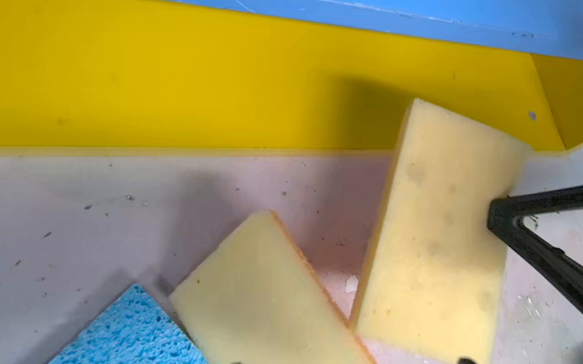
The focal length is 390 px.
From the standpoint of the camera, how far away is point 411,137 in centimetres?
17.7

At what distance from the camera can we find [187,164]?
26.4cm

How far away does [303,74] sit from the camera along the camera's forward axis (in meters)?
0.29

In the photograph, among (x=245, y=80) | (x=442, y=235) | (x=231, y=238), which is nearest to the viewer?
(x=442, y=235)

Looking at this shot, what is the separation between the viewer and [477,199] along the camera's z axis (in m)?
0.18

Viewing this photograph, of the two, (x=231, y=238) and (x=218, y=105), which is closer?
(x=231, y=238)

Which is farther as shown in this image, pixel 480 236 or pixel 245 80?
pixel 245 80

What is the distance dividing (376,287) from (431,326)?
3.2 centimetres

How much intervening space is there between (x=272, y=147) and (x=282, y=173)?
0.02 meters

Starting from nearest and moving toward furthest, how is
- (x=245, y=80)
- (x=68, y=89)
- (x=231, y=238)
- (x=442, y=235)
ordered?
(x=442, y=235), (x=231, y=238), (x=68, y=89), (x=245, y=80)

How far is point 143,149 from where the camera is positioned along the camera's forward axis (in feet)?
0.85

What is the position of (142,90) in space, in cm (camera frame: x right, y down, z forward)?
(-9.2, -5.5, 25.9)

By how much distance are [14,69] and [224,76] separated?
0.12 m

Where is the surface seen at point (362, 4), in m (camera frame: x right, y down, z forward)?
(0.029, -0.068, 0.154)

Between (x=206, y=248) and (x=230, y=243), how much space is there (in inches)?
1.41

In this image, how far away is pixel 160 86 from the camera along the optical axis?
0.861 feet

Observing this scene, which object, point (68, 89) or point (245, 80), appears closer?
point (68, 89)

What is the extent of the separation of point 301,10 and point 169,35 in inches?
5.97

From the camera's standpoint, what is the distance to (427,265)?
178 millimetres

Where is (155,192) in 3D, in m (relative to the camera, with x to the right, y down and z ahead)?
(-0.081, 0.005, 0.255)

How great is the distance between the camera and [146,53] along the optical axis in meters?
0.27

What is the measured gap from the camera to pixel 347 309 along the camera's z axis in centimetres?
26.0

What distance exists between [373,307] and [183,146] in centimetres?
15.5
